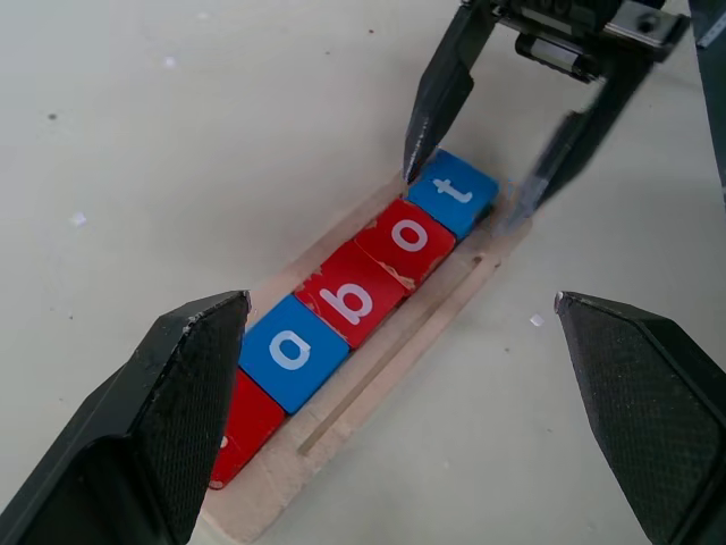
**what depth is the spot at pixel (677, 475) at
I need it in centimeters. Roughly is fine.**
Approximately 6 centimeters.

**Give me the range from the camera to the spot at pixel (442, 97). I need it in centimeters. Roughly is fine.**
Approximately 18 centimeters.

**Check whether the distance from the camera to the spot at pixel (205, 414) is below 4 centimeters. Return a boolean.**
False

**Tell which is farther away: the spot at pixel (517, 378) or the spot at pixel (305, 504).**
The spot at pixel (517, 378).

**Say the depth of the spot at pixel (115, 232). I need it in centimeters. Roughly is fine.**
Approximately 17 centimeters.

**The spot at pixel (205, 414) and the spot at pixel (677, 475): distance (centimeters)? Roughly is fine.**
Approximately 7 centimeters.

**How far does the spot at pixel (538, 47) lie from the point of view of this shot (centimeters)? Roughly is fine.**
Approximately 17 centimeters.

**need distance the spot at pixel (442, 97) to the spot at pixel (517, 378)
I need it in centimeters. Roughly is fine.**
Approximately 11 centimeters.

